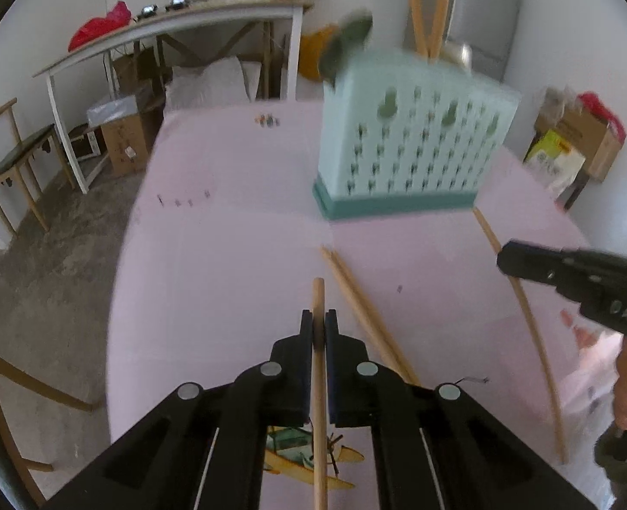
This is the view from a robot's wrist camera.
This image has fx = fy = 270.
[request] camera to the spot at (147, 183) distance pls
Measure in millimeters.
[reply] approximately 250 millimeters
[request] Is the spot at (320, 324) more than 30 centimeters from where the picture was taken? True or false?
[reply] false
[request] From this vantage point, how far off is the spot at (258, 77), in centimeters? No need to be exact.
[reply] approximately 121 centimeters
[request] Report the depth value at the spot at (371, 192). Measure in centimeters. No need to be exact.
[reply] approximately 21 centimeters
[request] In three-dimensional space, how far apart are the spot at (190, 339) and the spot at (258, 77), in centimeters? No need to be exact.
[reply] approximately 150 centimeters
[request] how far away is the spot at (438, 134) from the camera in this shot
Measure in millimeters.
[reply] approximately 180 millimeters
